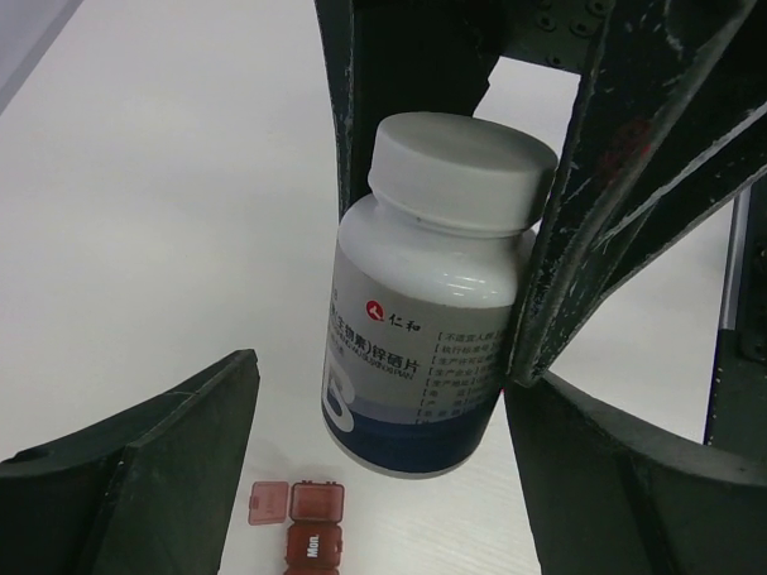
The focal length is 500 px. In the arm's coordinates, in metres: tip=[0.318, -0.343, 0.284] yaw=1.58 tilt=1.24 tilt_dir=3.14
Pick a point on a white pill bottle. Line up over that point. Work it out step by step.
White pill bottle: at (427, 262)
Spot straight below the gripper: (377, 367)
Error right in the image ≈ 0.009 m
Error up in the image ≈ 0.007 m
Image right, in the arm's axes = (cos(yaw), sin(yaw)) = (cos(1.58), sin(1.58)) = (-0.009, 1.000)
Image up, in the arm's axes = (-sin(yaw), cos(yaw)) = (-1.000, -0.009)
Move = error right × image right + error up × image up = 0.009 × (-0.009, 1.000) + 0.007 × (-1.000, -0.009) = (-0.007, 0.009) m
Target = tip + move = (0.318, -0.343) + (-0.007, 0.009) = (0.311, -0.334) m
Length of the move = √((-0.007)² + 0.009²) = 0.011 m
Lined up already (within 0.02 m)? 0.011 < 0.02, so yes
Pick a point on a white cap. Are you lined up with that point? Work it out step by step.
White cap: at (459, 171)
Spot straight below the gripper: (377, 367)
Error right in the image ≈ 0.014 m
Error up in the image ≈ 0.019 m
Image right, in the arm's axes = (cos(yaw), sin(yaw)) = (cos(1.58), sin(1.58)) = (-0.009, 1.000)
Image up, in the arm's axes = (-sin(yaw), cos(yaw)) = (-1.000, -0.009)
Move = error right × image right + error up × image up = 0.014 × (-0.009, 1.000) + 0.019 × (-1.000, -0.009) = (-0.019, 0.014) m
Target = tip + move = (0.318, -0.343) + (-0.019, 0.014) = (0.299, -0.329) m
Length of the move = √((-0.019)² + 0.014²) = 0.024 m
Lined up (within 0.02 m)? 0.024 ≥ 0.02, so no
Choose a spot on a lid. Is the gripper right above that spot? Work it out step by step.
Lid: at (271, 496)
Spot straight below the gripper: (377, 367)
Error right in the image ≈ -0.072 m
Error up in the image ≈ -0.037 m
Image right, in the arm's axes = (cos(yaw), sin(yaw)) = (cos(1.58), sin(1.58)) = (-0.009, 1.000)
Image up, in the arm's axes = (-sin(yaw), cos(yaw)) = (-1.000, -0.009)
Move = error right × image right + error up × image up = -0.072 × (-0.009, 1.000) + (-0.037) × (-1.000, -0.009) = (0.038, -0.072) m
Target = tip + move = (0.318, -0.343) + (0.038, -0.072) = (0.356, -0.415) m
Length of the move = √(0.038² + (-0.072)²) = 0.081 m
Lined up (within 0.02 m)? 0.081 ≥ 0.02, so no
